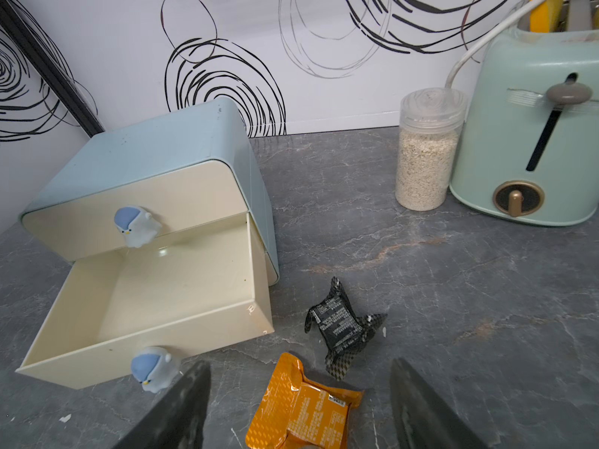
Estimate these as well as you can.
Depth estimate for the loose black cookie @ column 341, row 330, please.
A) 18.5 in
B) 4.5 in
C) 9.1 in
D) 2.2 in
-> C
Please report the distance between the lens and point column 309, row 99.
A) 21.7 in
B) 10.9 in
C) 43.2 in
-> A
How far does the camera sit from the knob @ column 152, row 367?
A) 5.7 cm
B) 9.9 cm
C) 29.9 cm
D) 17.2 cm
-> D
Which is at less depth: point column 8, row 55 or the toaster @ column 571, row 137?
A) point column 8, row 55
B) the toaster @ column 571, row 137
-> B
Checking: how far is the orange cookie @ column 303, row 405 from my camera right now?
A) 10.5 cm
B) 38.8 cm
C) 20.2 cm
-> C
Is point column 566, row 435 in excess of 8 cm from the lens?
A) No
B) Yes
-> B
